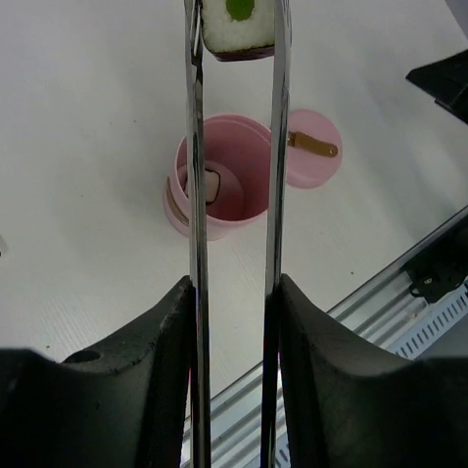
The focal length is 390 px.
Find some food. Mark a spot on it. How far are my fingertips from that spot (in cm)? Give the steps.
Where the fingertips would meet: at (233, 282), depth ≈ 14.9 cm
Food: at (237, 23), depth ≈ 12.4 cm
Ahead = object depth − fingertip depth = 12.4 − 14.9 = -2.5 cm
Right of the fingertips ≈ 0.2 cm
Down from the fingertips ≈ -8.8 cm
Distance = √(ahead² + right² + down²) = √((-2.5)² + 0.2² + (-8.8)²) = 9.2 cm
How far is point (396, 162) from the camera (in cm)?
57.7
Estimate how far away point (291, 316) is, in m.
0.105
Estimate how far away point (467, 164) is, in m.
0.611
